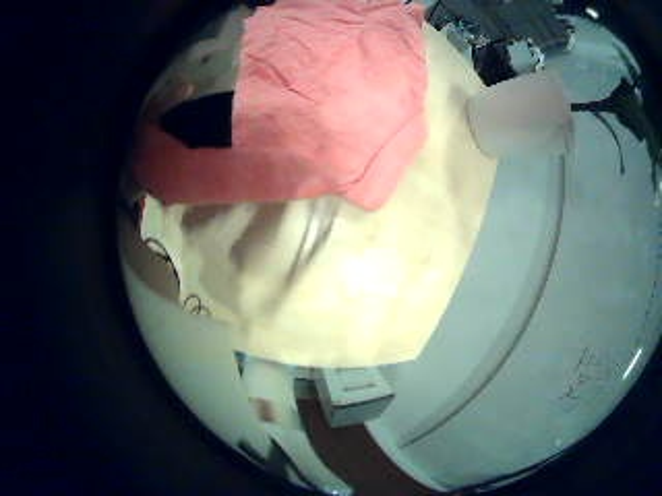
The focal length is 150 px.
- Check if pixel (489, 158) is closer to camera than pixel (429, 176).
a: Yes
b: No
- b: No
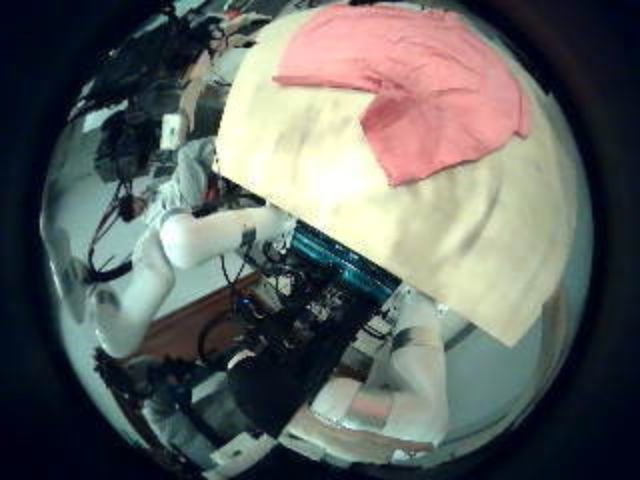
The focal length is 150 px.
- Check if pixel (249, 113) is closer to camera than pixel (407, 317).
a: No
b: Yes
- a: No
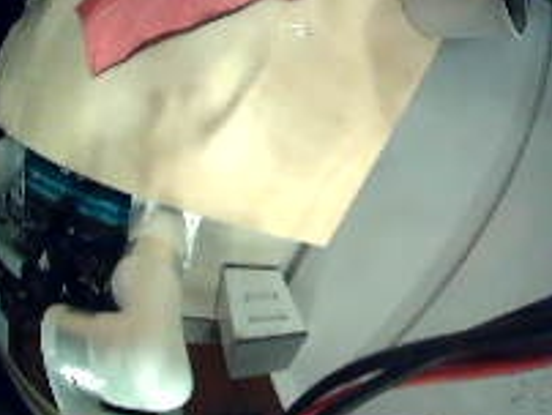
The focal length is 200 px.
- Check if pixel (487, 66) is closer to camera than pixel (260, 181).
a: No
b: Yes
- a: No
